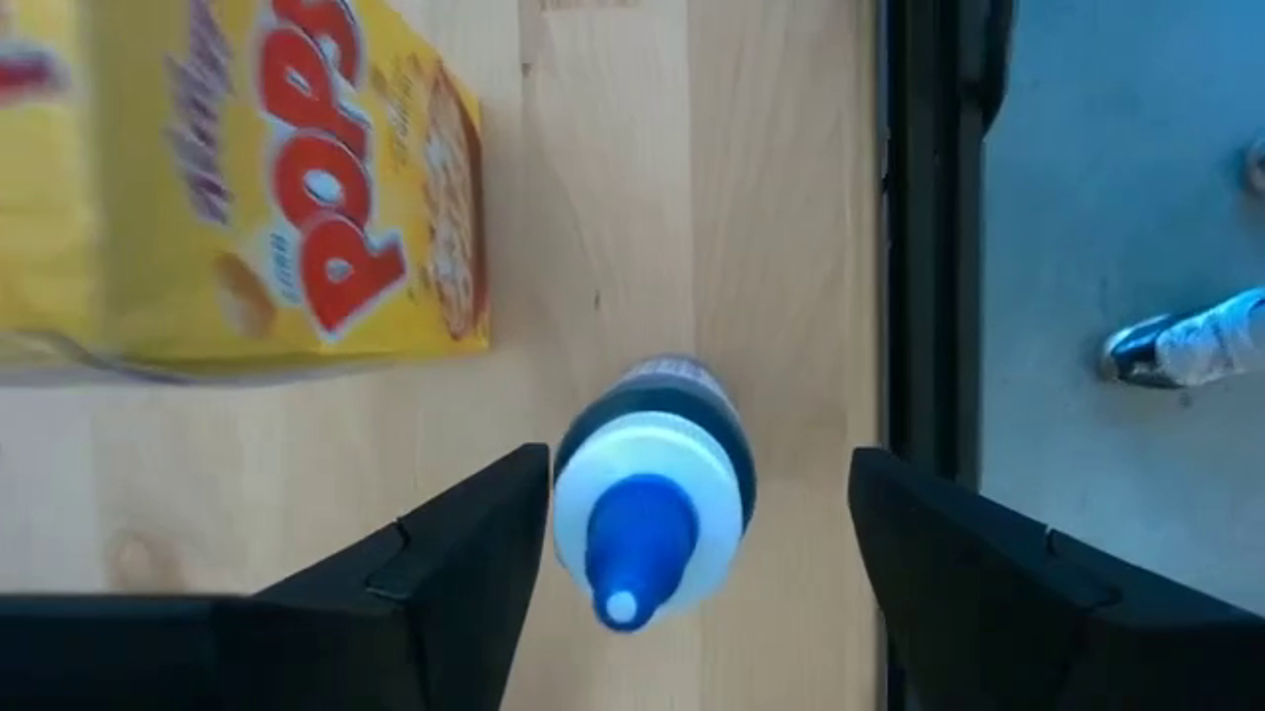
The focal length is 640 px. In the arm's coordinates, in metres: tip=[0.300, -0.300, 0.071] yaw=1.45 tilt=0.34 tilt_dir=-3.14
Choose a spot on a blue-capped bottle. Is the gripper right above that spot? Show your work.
Blue-capped bottle: pixel (657, 467)
Spot straight below the gripper: (697, 473)
Offset right in the image ≈ -0.007 m
Offset up in the image ≈ 0.004 m
Image right, in the arm's axes = (cos(yaw), sin(yaw)) = (cos(1.45), sin(1.45)) = (0.121, 0.993)
Image up, in the arm's axes = (-sin(yaw), cos(yaw)) = (-0.993, 0.121)
Move = offset right × image right + offset up × image up = -0.007 × (0.121, 0.993) + 0.004 × (-0.993, 0.121) = (-0.005, -0.006) m
Target = tip + move = (0.300, -0.300) + (-0.005, -0.006) = (0.295, -0.306) m
Distance to move = √((-0.005)² + (-0.006)²) = 0.008 m
Lined up (within 0.02 m)? 0.008 < 0.02, so yes
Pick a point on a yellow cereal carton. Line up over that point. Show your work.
Yellow cereal carton: pixel (244, 196)
Spot straight below the gripper: (697, 473)
Offset right in the image ≈ -0.061 m
Offset up in the image ≈ 0.041 m
Image right, in the arm's axes = (cos(yaw), sin(yaw)) = (cos(1.45), sin(1.45)) = (0.121, 0.993)
Image up, in the arm's axes = (-sin(yaw), cos(yaw)) = (-0.993, 0.121)
Move = offset right × image right + offset up × image up = -0.061 × (0.121, 0.993) + 0.041 × (-0.993, 0.121) = (-0.048, -0.056) m
Target = tip + move = (0.300, -0.300) + (-0.048, -0.056) = (0.252, -0.356) m
Distance to move = √((-0.048)² + (-0.056)²) = 0.074 m
Lined up already (within 0.02 m)? 0.074 ≥ 0.02, so no
